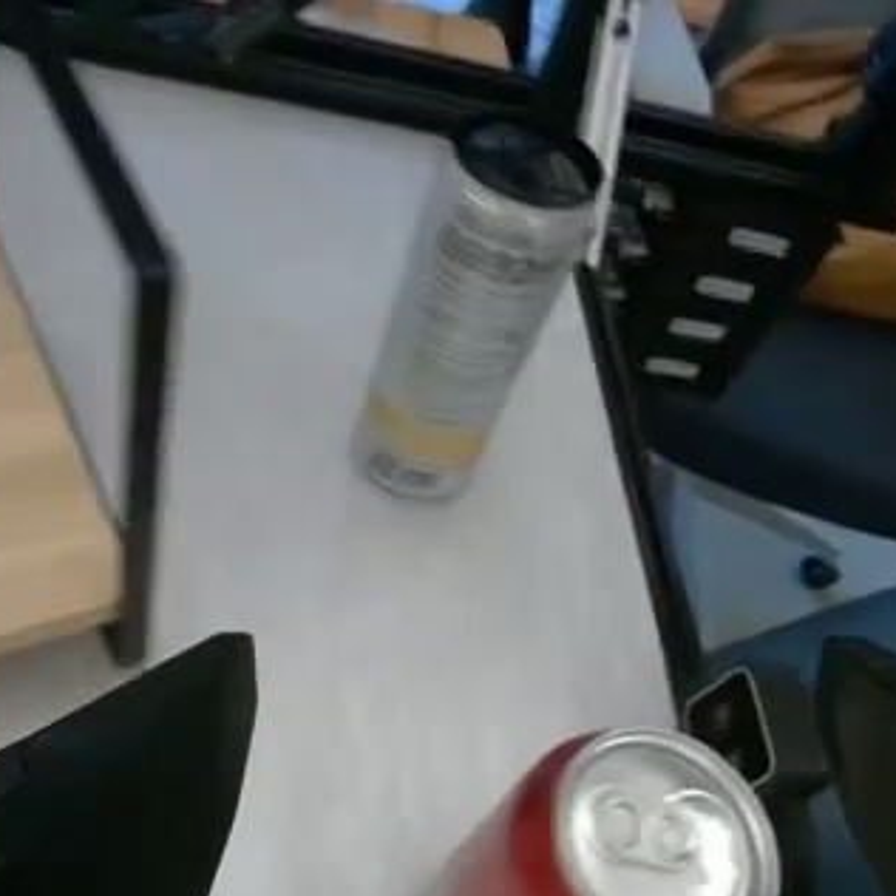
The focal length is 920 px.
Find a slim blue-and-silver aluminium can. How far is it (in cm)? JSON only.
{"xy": [511, 208], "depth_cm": 29.2}
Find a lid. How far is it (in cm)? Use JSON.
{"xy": [662, 832], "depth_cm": 21.6}
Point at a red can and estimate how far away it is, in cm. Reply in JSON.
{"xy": [605, 894], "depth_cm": 20.8}
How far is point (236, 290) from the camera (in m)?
0.46
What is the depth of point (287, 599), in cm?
36.6
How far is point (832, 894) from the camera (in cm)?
33.8
